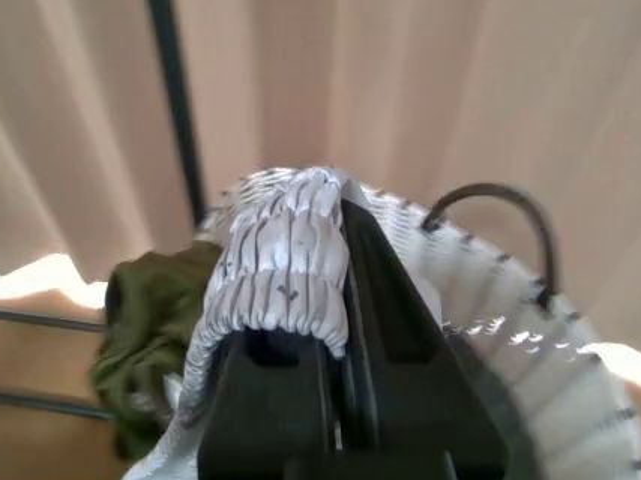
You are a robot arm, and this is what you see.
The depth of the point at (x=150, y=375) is 361 millimeters.
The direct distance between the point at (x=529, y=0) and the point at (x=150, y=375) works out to 538 millimeters.
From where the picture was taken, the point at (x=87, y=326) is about 852 millimeters away.
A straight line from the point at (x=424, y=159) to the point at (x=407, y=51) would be 172 millimeters long.
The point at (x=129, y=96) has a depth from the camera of 640 millimeters.
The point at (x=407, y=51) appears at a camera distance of 585 millimeters.
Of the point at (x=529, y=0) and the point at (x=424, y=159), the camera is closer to the point at (x=529, y=0).
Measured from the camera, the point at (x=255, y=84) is 616 millimeters away.
